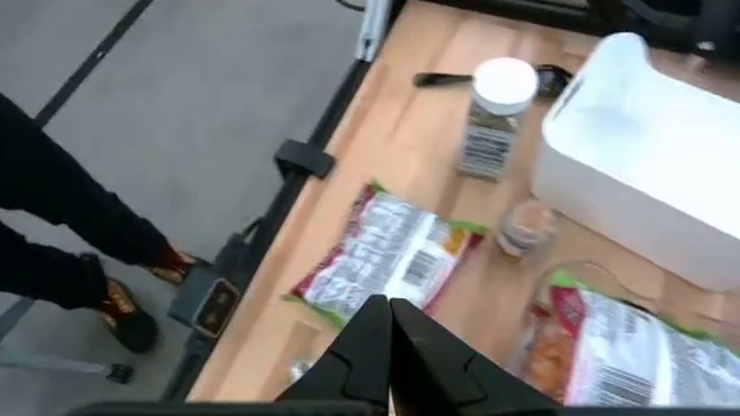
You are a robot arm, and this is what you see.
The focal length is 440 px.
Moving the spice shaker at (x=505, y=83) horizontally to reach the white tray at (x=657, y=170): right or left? right
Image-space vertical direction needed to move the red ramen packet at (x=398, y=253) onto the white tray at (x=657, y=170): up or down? up
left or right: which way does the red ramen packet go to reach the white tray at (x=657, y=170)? right
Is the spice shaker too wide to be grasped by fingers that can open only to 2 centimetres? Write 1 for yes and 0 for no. 1
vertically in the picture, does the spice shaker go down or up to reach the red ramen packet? down
